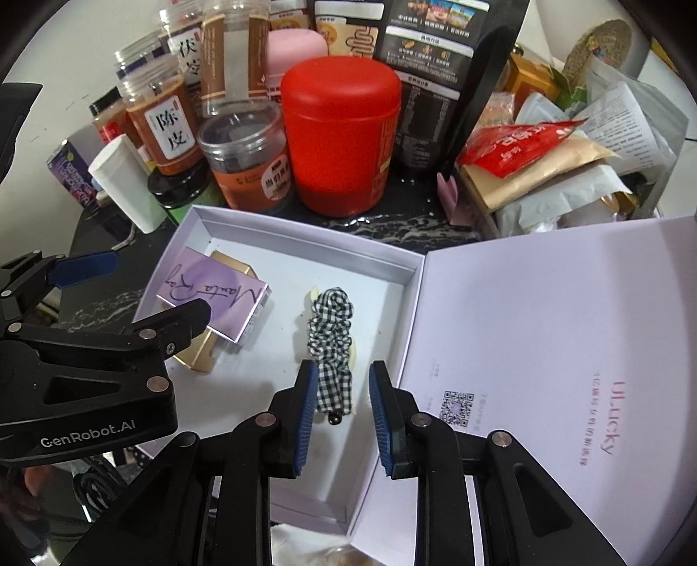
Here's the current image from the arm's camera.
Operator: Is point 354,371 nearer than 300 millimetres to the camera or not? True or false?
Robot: true
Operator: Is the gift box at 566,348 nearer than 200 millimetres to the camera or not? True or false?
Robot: true
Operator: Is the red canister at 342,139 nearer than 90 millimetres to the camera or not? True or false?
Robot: false
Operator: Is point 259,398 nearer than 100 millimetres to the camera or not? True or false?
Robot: false
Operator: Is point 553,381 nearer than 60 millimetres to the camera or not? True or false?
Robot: false
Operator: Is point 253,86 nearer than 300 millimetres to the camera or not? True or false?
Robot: true
